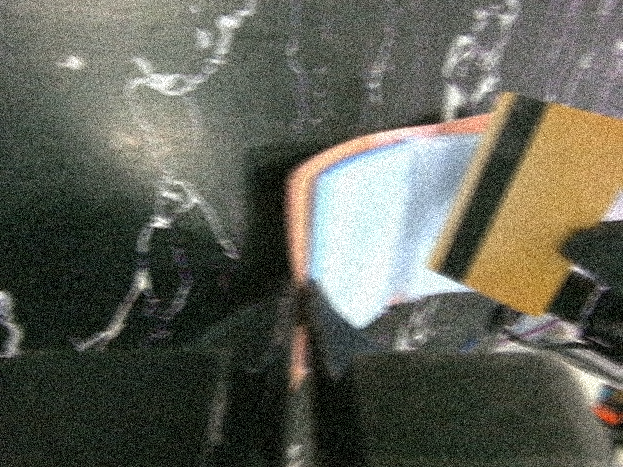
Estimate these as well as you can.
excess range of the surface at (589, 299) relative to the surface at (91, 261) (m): 0.313
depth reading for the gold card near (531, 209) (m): 0.153
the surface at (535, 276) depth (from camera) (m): 0.161
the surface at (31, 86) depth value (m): 0.079
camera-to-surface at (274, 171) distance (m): 0.132
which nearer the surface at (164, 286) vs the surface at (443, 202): surface at (164, 286)
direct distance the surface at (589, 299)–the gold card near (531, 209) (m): 0.352
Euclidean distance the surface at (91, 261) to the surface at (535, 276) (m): 0.167
